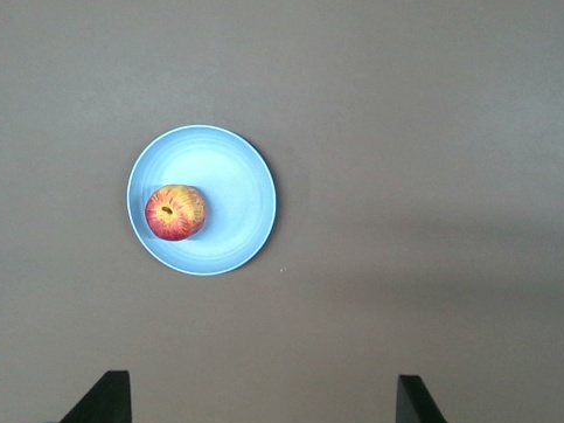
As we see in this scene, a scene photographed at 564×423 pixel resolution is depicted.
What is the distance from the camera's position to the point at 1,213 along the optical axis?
0.65 metres

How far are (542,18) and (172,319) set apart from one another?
63.6cm

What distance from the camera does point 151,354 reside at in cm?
65.9

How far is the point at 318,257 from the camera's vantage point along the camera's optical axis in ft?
2.05

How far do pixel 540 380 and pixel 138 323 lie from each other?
58.3 centimetres

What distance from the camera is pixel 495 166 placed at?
594 mm

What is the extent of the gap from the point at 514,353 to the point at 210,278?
1.451ft

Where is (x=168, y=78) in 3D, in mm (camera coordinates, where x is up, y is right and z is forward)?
(175, -150, 610)

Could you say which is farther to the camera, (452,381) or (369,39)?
(452,381)

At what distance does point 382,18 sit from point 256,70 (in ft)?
0.57

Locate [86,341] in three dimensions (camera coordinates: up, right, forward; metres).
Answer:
(-0.192, -0.287, 0.662)

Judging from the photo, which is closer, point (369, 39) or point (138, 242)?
point (369, 39)

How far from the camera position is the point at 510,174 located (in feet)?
1.95

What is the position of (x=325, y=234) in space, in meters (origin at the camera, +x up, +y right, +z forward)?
(-0.032, 0.059, 0.620)

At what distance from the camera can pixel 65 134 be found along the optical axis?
62.9 centimetres

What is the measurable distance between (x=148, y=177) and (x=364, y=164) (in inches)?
11.43

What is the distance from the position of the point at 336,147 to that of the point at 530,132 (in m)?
0.25

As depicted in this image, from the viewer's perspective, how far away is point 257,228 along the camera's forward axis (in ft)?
2.01

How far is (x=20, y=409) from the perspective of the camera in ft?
2.23

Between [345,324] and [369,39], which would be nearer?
[369,39]

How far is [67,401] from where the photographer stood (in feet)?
2.21
